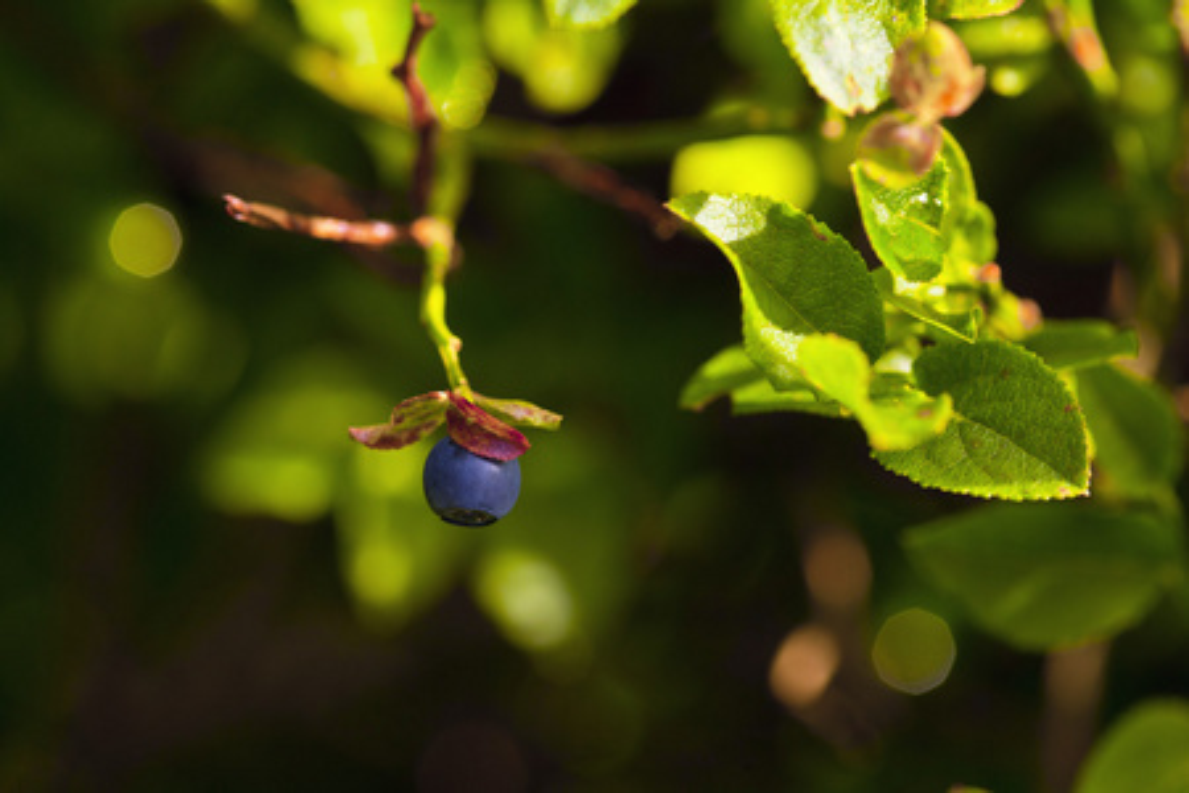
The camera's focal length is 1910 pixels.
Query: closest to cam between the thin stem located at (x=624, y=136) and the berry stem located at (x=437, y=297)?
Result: The berry stem.
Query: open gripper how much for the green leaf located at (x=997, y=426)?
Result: 0.4 inches.
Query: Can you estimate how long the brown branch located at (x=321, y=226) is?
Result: 0.6 inches.
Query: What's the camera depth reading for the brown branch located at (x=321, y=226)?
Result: 5.5 inches.
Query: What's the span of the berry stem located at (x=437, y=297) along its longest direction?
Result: 0.5 inches.
